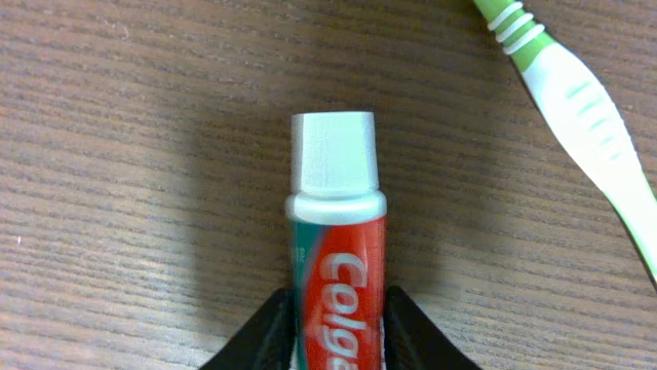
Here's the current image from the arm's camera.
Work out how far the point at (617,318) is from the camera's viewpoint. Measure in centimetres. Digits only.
10.2
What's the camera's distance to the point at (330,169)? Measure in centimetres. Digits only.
7.9
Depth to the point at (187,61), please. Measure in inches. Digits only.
3.4
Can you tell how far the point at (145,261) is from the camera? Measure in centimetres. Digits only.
9.6
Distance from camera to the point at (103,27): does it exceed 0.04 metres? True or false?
True
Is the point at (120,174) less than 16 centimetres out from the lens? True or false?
True
